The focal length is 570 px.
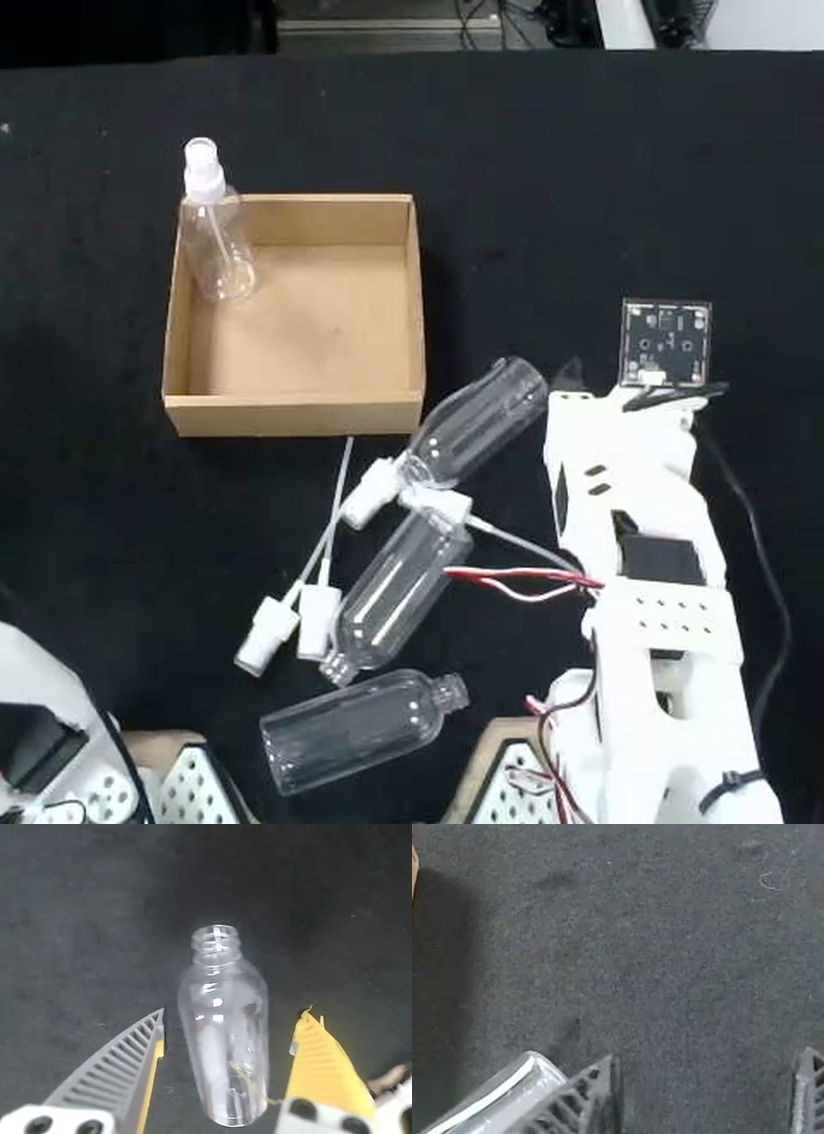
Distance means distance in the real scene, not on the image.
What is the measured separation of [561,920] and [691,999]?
0.218 feet

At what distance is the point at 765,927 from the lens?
0.767ft

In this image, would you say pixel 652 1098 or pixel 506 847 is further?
pixel 506 847

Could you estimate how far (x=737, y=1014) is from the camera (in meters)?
0.21

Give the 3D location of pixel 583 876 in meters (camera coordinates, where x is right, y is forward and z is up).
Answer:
(-0.015, 0.256, 0.046)

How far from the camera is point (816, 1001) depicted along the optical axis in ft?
0.70

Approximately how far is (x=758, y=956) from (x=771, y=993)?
17 mm

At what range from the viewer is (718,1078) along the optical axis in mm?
200

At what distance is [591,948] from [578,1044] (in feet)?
0.14

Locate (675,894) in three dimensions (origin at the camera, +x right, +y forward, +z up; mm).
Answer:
(25, 246, 37)

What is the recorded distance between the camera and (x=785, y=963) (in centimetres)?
22.4

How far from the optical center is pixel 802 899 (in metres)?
0.24

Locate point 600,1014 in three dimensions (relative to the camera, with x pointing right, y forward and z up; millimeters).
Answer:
(-7, 218, -14)

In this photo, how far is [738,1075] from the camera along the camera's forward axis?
0.20 metres

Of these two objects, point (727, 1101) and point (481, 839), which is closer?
point (727, 1101)

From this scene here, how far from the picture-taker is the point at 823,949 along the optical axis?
226mm

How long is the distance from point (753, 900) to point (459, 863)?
0.431 feet

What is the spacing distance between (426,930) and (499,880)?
3.8 cm

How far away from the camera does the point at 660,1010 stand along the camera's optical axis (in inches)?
8.54

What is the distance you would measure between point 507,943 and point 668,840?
8.8 cm
